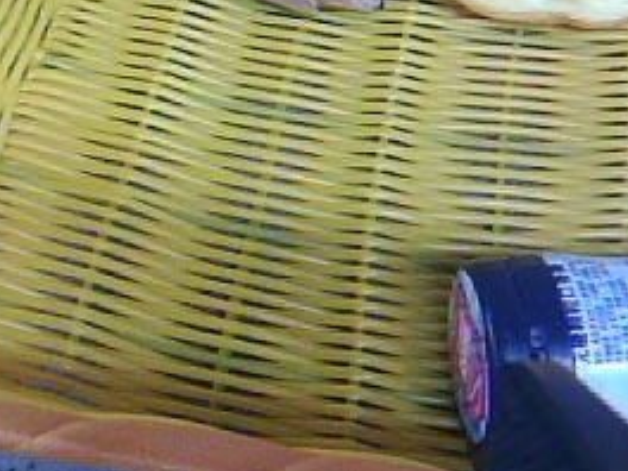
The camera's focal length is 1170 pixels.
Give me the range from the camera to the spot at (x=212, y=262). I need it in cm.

The spot at (x=212, y=262) sits about 31.5 centimetres away.

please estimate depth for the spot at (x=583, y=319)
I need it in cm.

The camera is 26.6 centimetres from the spot at (x=583, y=319).

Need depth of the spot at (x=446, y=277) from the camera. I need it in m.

It's about 0.317 metres away.

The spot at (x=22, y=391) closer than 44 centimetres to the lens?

yes

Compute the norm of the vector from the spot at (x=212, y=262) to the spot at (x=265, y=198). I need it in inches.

I get 1.0 inches.

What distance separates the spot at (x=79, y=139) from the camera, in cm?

33.2 centimetres.

